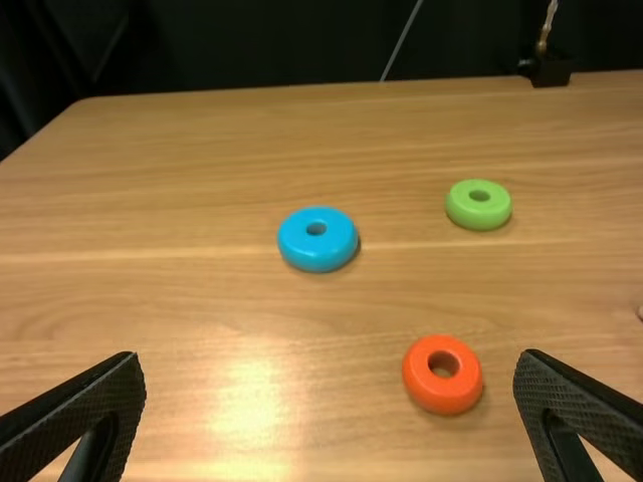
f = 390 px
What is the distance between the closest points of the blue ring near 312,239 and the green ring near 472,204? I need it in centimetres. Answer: 8.2 centimeters.
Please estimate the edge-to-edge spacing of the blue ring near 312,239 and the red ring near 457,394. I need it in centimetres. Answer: 8.6 centimeters.
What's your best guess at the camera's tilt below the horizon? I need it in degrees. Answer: 42 deg.
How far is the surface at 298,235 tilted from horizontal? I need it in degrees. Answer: 1 deg.
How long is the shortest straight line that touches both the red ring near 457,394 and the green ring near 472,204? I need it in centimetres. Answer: 11.9 centimeters.
